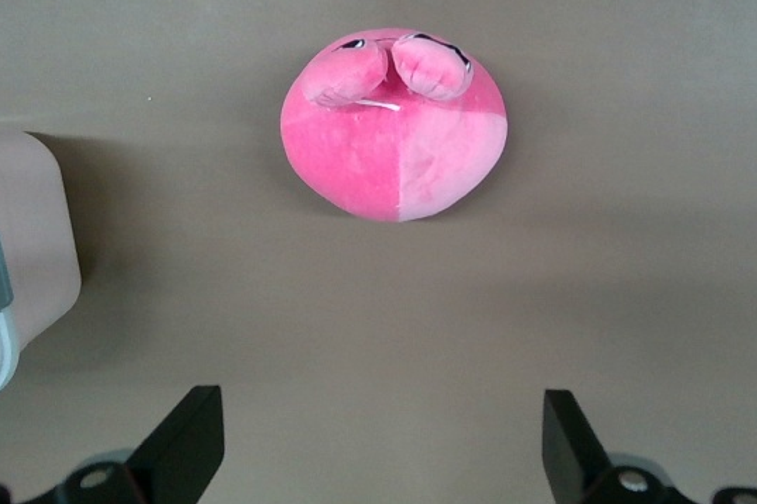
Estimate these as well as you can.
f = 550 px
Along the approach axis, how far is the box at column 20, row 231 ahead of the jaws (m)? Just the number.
0.265
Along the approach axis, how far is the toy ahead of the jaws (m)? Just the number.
0.239
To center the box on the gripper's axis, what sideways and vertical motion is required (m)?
0.303 left and 0.009 up
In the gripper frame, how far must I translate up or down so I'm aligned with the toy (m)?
0.084 up
